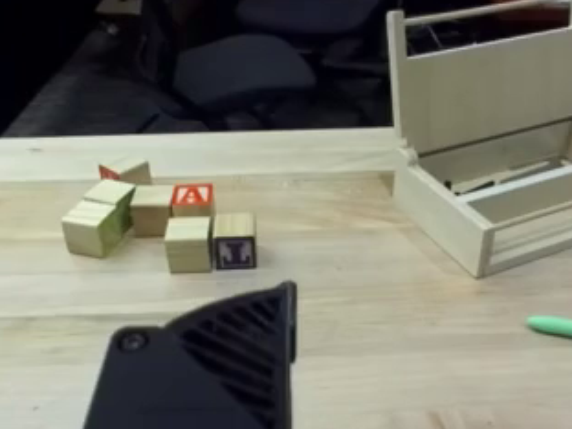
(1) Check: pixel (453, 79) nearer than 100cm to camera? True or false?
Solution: True.
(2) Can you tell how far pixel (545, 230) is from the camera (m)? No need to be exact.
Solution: About 0.50m.
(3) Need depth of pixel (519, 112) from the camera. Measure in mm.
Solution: I'd say 554mm.
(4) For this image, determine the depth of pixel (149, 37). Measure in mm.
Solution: It's roughly 1807mm from the lens.
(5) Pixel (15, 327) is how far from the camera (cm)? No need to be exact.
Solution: It's about 44cm away.
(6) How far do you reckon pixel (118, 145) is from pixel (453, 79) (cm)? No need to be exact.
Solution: ~33cm
